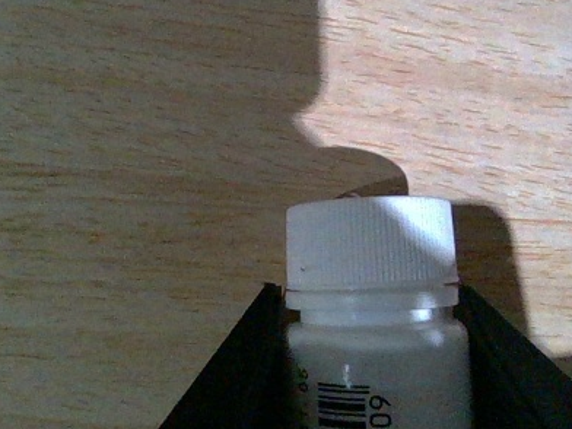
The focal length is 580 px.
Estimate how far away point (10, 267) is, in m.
0.101
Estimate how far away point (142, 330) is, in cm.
10.3
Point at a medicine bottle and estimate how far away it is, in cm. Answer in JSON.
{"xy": [378, 416], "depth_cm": 7.9}
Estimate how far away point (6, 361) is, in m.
0.099
